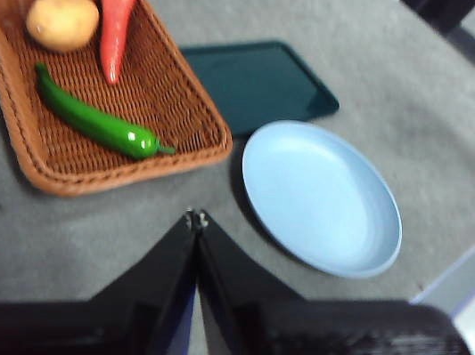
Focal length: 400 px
### Tell me the distance between the camera and the pepper located at (90, 121). Reply in plain English.
The z-distance from the camera to the pepper located at (90, 121) is 38.7cm.

### How far away from the fingertips is the basket located at (21, 119)? Reply in plain English.
The Euclidean distance from the gripper fingertips to the basket located at (21, 119) is 25.8cm.

### Say whether the pepper located at (90, 121) is left of the gripper. Yes or no?
yes

